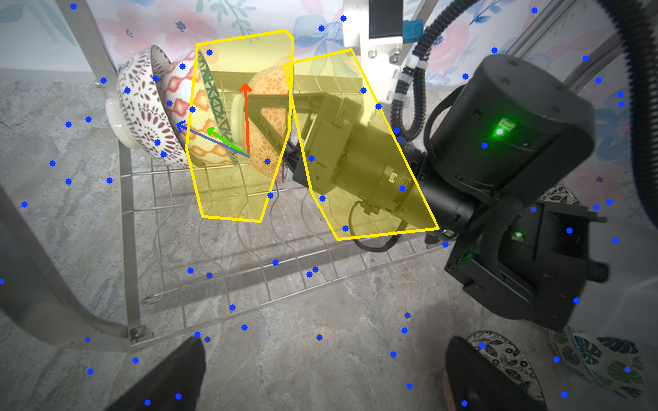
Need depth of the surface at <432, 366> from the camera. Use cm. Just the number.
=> 31.5
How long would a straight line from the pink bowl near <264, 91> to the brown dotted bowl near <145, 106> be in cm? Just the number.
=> 10.1
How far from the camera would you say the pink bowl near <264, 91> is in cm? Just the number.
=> 23.0
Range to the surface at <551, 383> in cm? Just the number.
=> 35.6
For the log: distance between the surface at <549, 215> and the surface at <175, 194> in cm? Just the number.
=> 37.6
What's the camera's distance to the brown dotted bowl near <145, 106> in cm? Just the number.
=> 21.4
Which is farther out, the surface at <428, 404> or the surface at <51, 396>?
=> surface at <428, 404>
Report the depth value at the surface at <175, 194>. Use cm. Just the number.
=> 31.2
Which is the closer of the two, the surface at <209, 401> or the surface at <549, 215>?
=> surface at <549, 215>
